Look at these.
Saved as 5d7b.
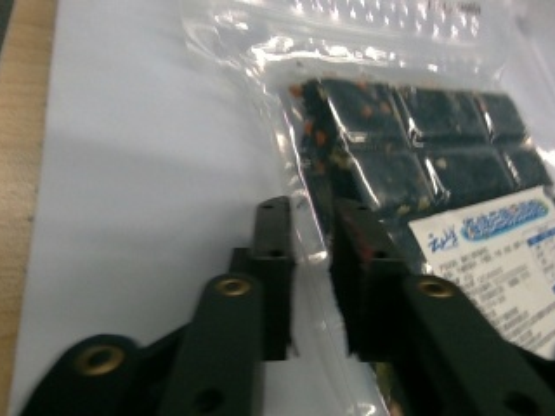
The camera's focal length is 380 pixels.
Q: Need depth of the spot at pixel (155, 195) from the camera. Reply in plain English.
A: The camera is 4.0 in from the spot at pixel (155, 195).
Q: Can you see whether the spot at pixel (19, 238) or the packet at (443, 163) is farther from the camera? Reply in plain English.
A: The packet at (443, 163) is farther.
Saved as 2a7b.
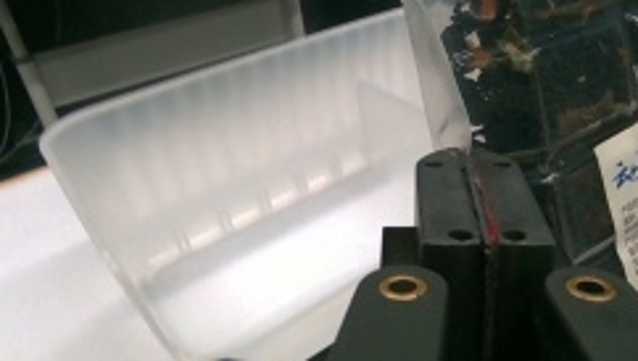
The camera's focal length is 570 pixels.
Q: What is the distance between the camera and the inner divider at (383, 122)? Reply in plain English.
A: The camera is 13.2 in from the inner divider at (383, 122).
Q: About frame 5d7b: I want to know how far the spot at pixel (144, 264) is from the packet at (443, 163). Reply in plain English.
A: 4.0 in
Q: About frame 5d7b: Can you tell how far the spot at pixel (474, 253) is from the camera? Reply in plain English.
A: 5.2 in or so.
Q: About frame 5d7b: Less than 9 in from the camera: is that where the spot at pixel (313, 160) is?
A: yep
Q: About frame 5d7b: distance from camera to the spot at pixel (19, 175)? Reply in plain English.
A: 3.6 in from the camera.
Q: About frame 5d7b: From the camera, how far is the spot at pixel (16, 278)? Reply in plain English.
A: 3.3 in.
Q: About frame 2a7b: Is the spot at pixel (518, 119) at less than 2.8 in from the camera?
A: nope
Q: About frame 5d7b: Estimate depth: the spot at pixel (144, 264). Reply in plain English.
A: It's about 3.8 in away.
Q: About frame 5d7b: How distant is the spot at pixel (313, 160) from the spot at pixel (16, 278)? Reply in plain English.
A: Close to 3.2 in.
